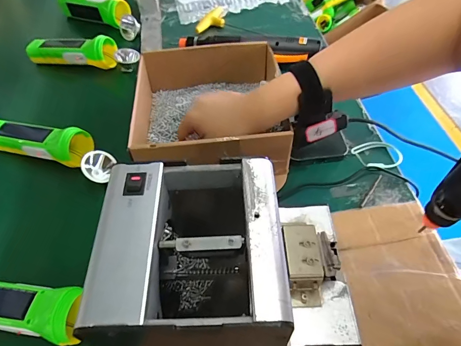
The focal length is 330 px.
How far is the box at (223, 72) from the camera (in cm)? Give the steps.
Endpoints: (128, 133), (292, 132)
Actual size: about 22.4 cm
Size in pixels = sqrt((292 - 128)^2 + (133 - 132)^2) = 164 px
Distance from the camera = focal length * actual size / size in pixels = 330 * 22.4 / 164 = 45.1 cm
